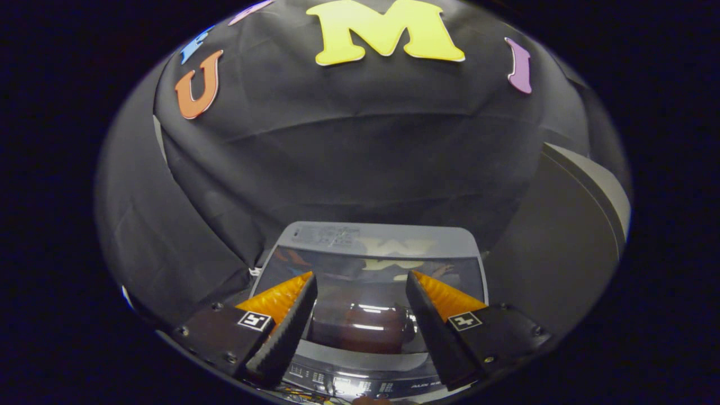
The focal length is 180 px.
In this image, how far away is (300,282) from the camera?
5.01 inches

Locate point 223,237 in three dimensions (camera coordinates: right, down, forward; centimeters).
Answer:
(-76.1, 20.1, 73.5)

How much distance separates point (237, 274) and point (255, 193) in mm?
664

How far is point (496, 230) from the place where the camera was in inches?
28.81

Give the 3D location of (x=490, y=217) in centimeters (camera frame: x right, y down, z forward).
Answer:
(55.9, 6.6, 66.5)

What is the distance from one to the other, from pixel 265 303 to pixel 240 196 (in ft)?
2.471

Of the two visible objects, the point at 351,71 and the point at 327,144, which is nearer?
the point at 351,71

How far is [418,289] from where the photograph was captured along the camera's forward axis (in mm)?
114

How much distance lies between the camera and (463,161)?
488 mm

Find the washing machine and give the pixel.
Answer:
[372,269]

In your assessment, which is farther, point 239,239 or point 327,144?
point 239,239

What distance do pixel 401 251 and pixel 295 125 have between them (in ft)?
1.475

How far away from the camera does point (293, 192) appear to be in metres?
0.631

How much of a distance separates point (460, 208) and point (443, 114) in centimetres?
42.1

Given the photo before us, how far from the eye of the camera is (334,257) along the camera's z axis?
0.264 meters

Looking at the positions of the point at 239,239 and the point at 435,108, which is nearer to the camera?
the point at 435,108

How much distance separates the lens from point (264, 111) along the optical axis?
39.2 centimetres

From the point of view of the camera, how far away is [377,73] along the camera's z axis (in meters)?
0.317
